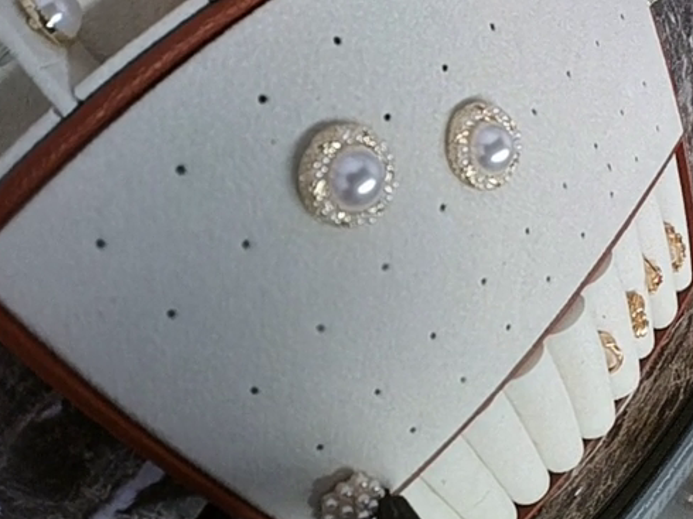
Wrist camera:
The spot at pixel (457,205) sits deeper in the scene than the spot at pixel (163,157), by 1 in.
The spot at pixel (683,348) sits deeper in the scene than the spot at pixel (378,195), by 6 in.
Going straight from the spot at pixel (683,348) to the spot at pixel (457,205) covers 9 in.
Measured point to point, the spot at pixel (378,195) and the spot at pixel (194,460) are 2 in apart.
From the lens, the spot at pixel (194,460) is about 3 in away.
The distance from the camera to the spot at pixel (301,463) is 3 in.
